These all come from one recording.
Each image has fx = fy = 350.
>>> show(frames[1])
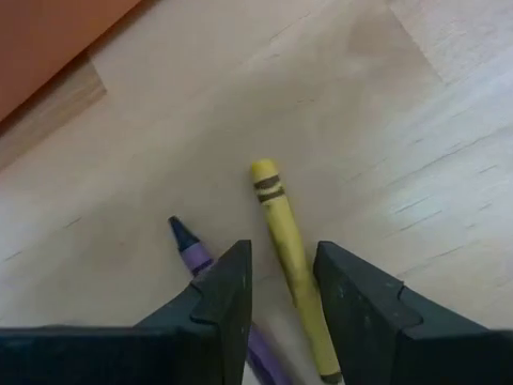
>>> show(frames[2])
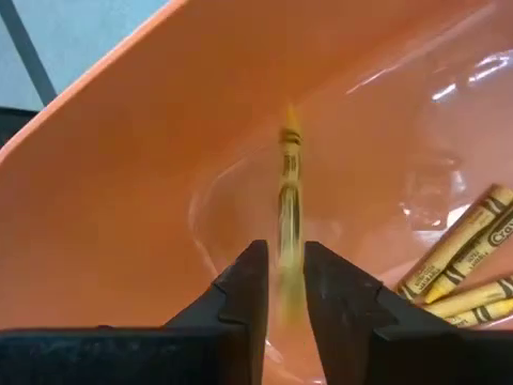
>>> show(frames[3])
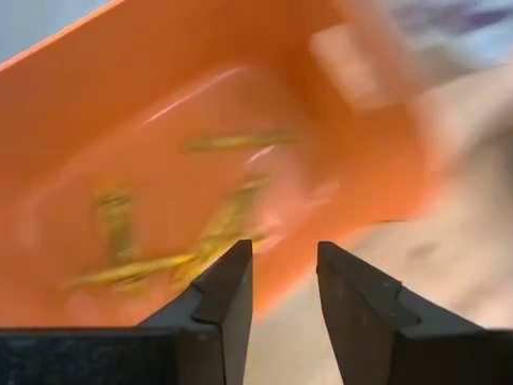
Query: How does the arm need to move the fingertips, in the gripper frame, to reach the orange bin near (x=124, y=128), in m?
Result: 0.114 to the left, 0.012 up, 0.178 forward
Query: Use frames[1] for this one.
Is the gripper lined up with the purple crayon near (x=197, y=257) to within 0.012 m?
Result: No
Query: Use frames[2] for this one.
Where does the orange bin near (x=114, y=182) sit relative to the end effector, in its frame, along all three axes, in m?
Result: 0.070 to the left, 0.011 up, 0.042 forward
